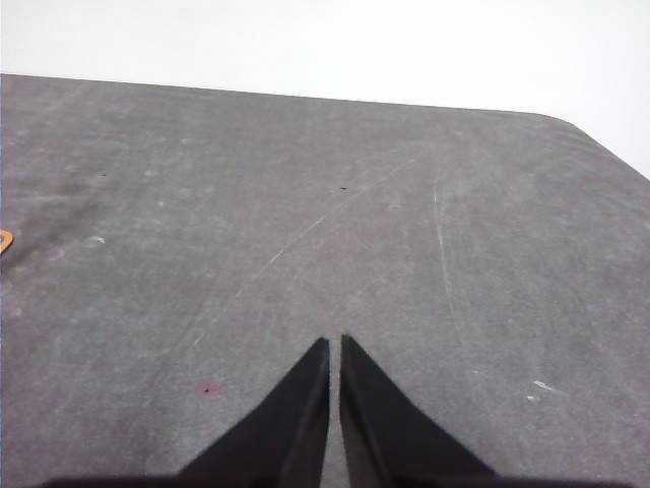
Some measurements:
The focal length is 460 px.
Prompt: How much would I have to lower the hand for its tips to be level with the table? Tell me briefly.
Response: The tips are 11.5 centimetres up.

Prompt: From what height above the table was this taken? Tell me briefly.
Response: The camera is at 20.9 centimetres.

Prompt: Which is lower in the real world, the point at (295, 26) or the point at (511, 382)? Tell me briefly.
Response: The point at (511, 382) is lower.

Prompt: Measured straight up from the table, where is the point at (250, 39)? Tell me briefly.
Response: It's 7.0 centimetres up.

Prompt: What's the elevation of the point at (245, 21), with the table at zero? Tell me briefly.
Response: It's 9.2 centimetres up.

